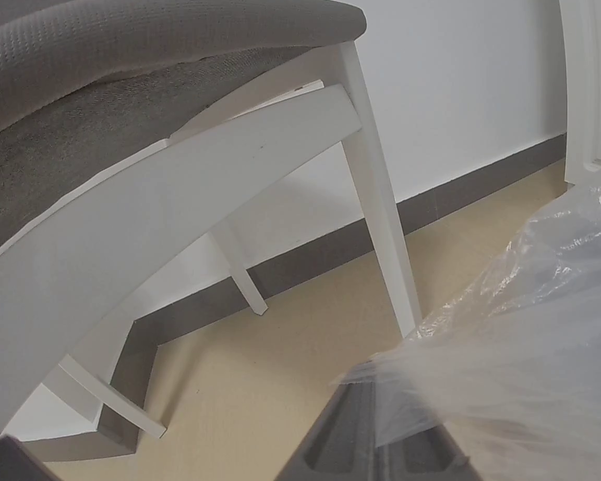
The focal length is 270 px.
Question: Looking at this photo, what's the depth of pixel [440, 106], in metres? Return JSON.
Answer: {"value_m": 0.51}

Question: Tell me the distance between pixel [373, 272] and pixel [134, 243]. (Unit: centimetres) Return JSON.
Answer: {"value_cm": 52}

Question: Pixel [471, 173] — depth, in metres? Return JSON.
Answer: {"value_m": 0.59}

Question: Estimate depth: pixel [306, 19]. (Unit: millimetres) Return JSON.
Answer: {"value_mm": 118}

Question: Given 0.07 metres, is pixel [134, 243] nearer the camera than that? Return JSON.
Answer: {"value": false}

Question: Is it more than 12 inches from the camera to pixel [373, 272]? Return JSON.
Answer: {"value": true}

